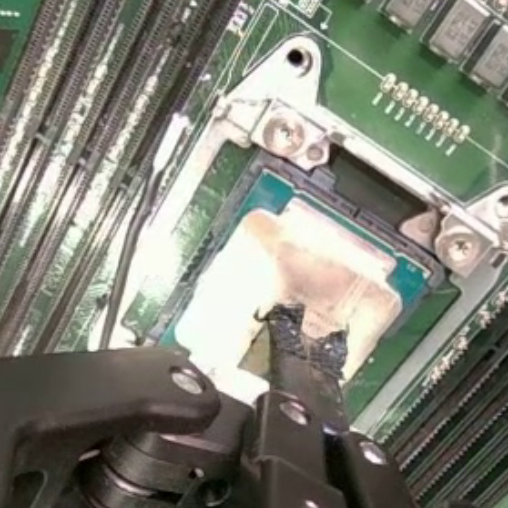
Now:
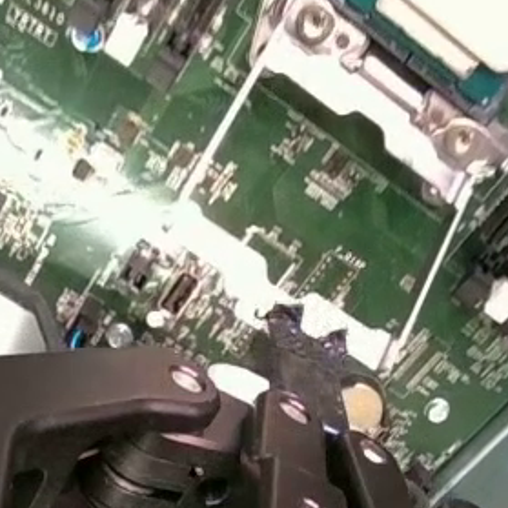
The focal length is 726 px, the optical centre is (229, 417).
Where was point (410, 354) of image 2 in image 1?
out of view
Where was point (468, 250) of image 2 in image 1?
out of view
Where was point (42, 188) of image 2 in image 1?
out of view
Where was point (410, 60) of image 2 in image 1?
hidden
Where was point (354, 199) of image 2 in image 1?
hidden
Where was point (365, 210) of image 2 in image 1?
hidden
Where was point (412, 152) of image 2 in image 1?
hidden
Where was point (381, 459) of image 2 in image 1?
on the gripper
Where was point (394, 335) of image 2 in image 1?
out of view
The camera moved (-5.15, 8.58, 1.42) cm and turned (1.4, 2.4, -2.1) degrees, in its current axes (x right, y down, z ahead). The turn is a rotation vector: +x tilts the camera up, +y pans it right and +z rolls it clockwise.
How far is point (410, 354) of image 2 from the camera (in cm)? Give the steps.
Same point in image 1: out of view, so can't triangulate
Estimated depth ~ 21.8 cm
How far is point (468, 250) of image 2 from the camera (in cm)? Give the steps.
Same point in image 1: out of view, so can't triangulate
Estimated depth ~ 20.0 cm
